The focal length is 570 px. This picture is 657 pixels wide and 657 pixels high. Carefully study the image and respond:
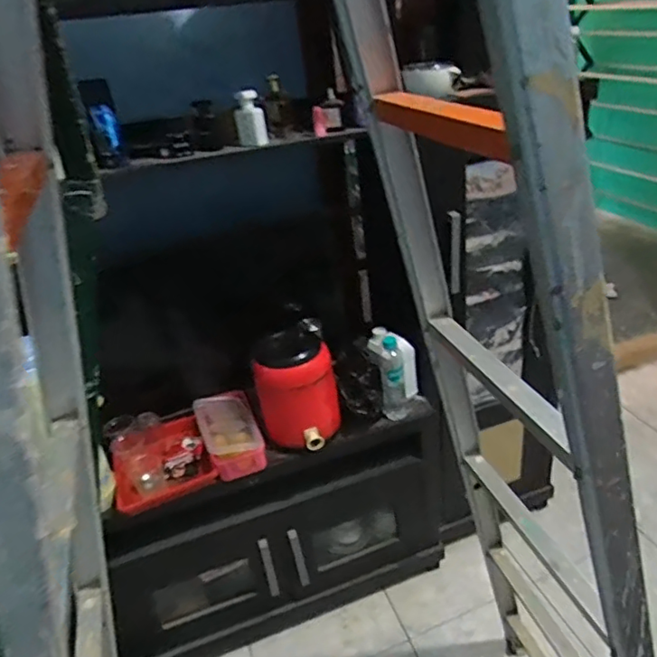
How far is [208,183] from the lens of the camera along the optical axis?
1.619 m

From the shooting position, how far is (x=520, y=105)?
1.162 feet

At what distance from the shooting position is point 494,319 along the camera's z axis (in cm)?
142.6

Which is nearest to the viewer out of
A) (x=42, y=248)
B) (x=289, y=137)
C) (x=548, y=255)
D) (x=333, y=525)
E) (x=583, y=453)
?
(x=548, y=255)

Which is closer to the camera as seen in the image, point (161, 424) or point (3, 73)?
point (3, 73)

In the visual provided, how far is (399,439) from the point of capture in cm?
144.7

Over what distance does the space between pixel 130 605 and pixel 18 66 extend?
1.254 metres

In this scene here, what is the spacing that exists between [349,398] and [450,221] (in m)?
0.486

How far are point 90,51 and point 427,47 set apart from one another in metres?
0.843

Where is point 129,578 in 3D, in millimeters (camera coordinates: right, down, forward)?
(-466, 593, 1366)

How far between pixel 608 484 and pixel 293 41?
133.6 centimetres

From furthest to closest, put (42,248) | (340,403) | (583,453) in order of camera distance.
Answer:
(340,403) → (42,248) → (583,453)

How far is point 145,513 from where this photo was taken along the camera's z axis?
4.198ft

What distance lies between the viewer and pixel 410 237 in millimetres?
723

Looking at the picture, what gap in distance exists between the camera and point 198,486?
1288 mm

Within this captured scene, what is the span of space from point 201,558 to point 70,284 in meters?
0.999

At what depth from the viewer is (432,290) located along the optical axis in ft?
2.499

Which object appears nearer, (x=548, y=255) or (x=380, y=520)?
(x=548, y=255)

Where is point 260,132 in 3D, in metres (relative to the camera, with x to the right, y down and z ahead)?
(-0.131, -0.387, 1.162)

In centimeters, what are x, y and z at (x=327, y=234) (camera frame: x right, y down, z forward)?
(0.2, -26.4, 163.2)

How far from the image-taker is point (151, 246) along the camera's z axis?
1.816m

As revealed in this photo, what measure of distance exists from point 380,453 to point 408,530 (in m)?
0.313

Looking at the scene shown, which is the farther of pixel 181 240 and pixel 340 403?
pixel 181 240
